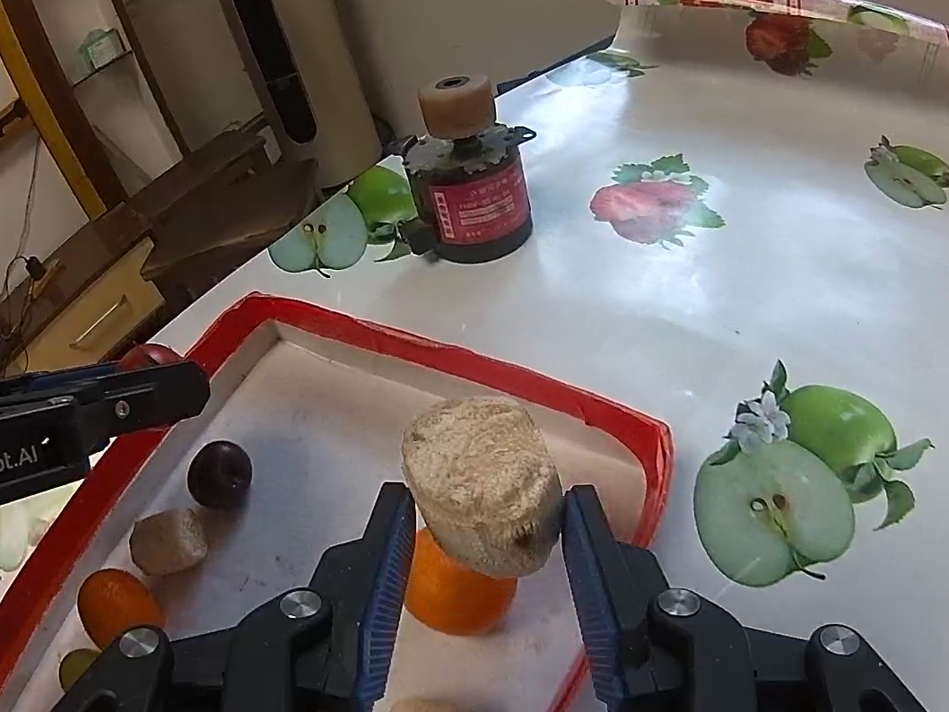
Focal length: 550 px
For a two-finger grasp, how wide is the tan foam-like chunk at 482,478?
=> 30 millimeters
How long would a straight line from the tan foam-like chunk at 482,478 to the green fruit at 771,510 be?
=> 116 millimeters
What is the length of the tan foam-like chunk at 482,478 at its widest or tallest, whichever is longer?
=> 42 millimeters
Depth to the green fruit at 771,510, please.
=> 164 millimeters
